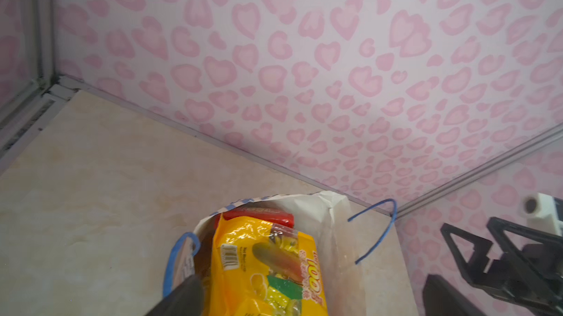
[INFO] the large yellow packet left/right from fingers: Left 2.0 inches
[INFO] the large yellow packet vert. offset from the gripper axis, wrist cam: Down 7.3 inches
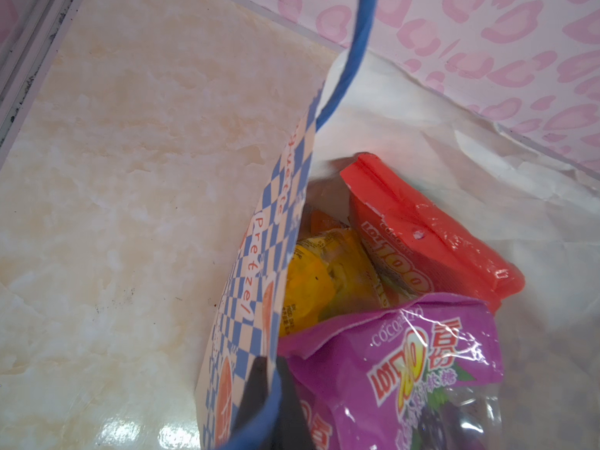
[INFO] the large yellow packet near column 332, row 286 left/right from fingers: Right 2.2 inches
